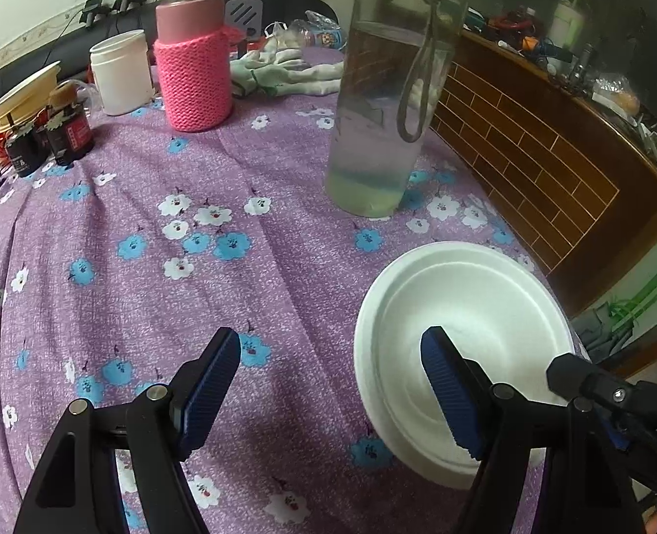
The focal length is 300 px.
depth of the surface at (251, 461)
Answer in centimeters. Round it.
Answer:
Approx. 12 cm
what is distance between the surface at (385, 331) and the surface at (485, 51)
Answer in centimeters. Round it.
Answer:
Approx. 87 cm
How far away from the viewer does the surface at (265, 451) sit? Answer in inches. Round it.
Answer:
Approx. 5 in
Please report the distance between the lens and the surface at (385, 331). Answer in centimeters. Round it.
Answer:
Approx. 14 cm
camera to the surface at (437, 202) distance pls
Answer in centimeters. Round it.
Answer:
Approx. 24 cm
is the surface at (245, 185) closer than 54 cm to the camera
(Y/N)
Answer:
Y
